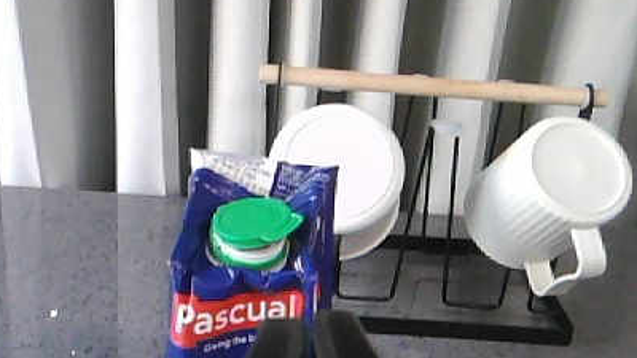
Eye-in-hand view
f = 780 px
In reality, the cup located at (539, 202) is 0.115m wide.
From the lens, the cup located at (539, 202) is about 0.482m away.
